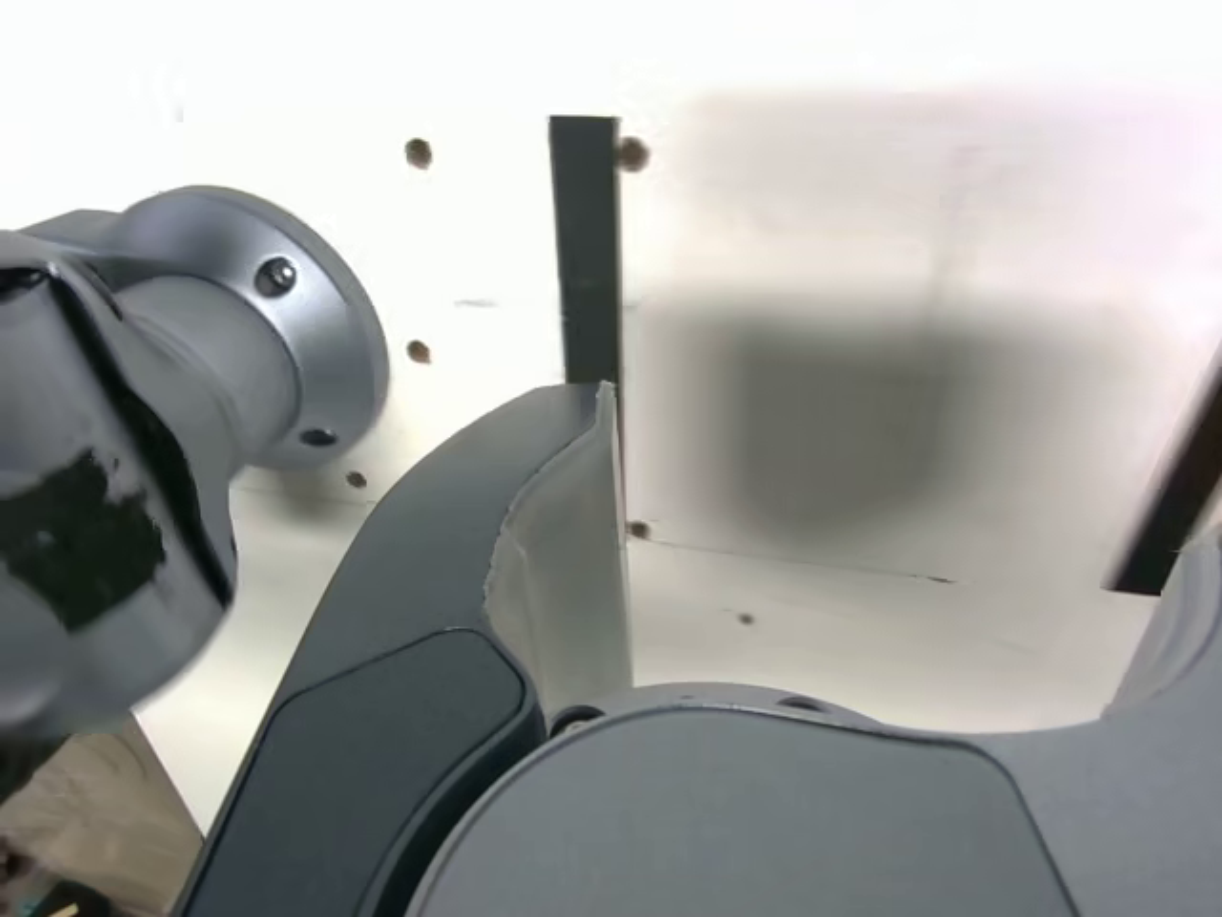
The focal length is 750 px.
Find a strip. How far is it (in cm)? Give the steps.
Location: (585, 249)
Edge pixels: (556, 253), (619, 252)
Span in pixels = √((619 - 556)² + (253 - 252)²) = 63 px
True span ≈ 2.0 cm
Distance from the camera = focal length × true span / span in pixels = 750 × 2.0 / 63 = 23.8 cm
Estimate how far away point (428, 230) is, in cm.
23.4
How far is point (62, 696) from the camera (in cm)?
17.4
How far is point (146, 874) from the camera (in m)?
2.64
